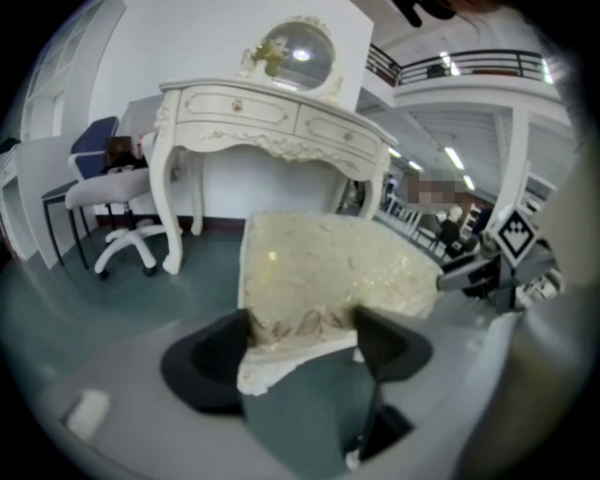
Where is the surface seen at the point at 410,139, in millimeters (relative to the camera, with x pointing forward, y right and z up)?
(3044, 3273, 3065)

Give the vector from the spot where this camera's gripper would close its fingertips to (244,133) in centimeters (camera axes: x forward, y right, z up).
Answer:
(25.3, -18.6, 39.2)

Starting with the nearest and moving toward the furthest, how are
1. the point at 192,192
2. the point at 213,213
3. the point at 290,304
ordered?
the point at 290,304, the point at 192,192, the point at 213,213

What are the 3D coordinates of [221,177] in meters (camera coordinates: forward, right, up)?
(0.750, -0.480, 0.387)

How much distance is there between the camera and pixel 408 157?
4.430 metres

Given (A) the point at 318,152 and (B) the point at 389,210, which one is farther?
(B) the point at 389,210

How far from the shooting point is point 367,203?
665mm

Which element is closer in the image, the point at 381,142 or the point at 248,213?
the point at 381,142

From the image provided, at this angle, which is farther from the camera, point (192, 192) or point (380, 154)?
point (192, 192)

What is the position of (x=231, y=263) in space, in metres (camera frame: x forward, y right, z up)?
(0.667, -0.353, -0.115)

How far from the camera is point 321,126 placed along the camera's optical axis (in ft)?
1.371

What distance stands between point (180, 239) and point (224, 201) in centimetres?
41.9

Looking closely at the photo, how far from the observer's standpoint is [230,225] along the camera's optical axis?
2.985 feet

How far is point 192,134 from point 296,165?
2.107ft

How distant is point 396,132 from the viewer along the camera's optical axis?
10.152 ft

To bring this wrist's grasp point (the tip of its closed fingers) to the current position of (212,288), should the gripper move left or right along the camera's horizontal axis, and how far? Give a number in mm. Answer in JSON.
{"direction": "left", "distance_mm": 377}

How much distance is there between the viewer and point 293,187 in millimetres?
918

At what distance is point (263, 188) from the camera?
0.869 meters

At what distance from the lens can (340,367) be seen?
1.182ft

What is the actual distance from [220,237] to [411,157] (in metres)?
6.948

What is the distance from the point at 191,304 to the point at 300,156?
680mm

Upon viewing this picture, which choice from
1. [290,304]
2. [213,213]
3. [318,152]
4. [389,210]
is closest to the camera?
[290,304]

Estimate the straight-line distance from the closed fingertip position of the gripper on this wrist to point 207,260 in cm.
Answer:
71.8

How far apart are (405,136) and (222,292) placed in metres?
5.375

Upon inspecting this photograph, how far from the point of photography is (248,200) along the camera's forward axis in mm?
876

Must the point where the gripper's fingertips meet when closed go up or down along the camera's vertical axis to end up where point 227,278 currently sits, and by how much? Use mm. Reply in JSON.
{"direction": "down", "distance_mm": 117}

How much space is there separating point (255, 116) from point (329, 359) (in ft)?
2.690
